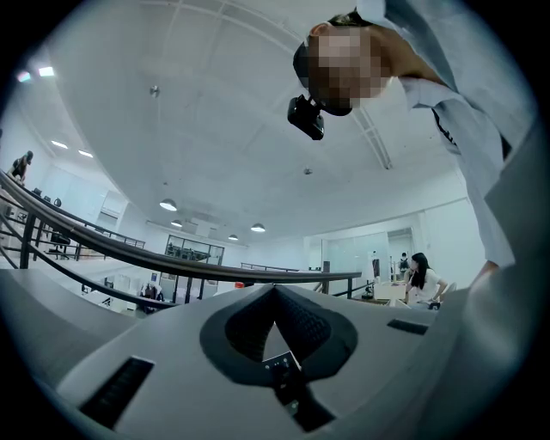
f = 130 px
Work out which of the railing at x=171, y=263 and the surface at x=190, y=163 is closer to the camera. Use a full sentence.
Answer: Looking at the railing at x=171, y=263 and the surface at x=190, y=163, the camera sits closer to the railing at x=171, y=263.
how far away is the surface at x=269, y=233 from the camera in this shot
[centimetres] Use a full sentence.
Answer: From where the picture was taken, the surface at x=269, y=233 is about 584.2 cm away.
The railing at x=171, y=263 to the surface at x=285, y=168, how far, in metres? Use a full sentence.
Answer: The 3D distance between the railing at x=171, y=263 and the surface at x=285, y=168 comes to 3.469 m.
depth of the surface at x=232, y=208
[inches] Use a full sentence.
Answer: From the lens, the surface at x=232, y=208 is about 228.3 in away.
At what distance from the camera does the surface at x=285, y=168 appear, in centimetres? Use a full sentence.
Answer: Measured from the camera, the surface at x=285, y=168 is 345.2 cm away.
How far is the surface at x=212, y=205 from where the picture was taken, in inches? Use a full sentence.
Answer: The surface at x=212, y=205 has a depth from the camera of 225.4 in.
